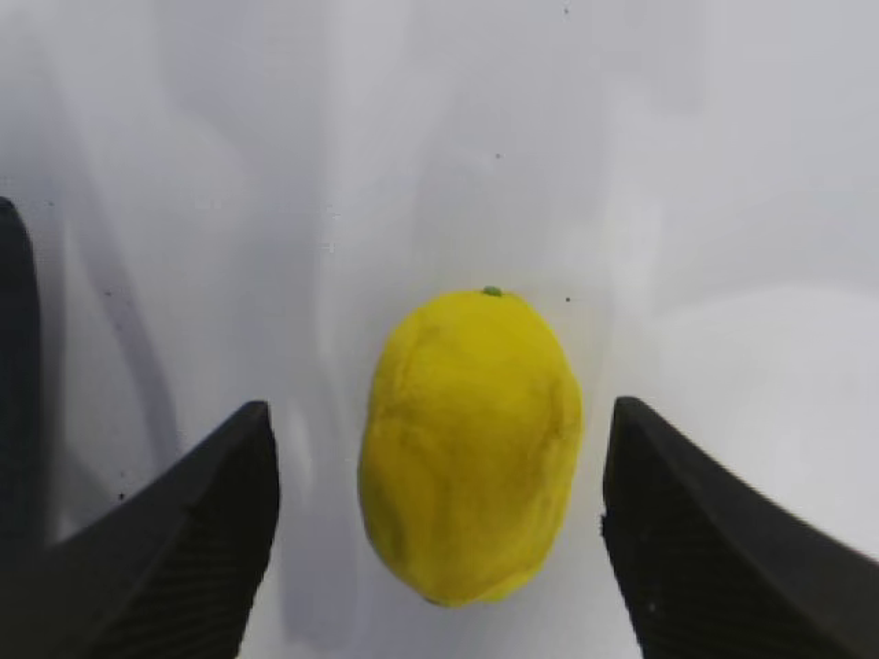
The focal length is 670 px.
1. If you measured the lemon located at (469, 442) with a tape, what would you get along its longest side?
6.7 cm
2. I'm about to grab the lemon located at (469, 442). How wide is it?
4.5 cm
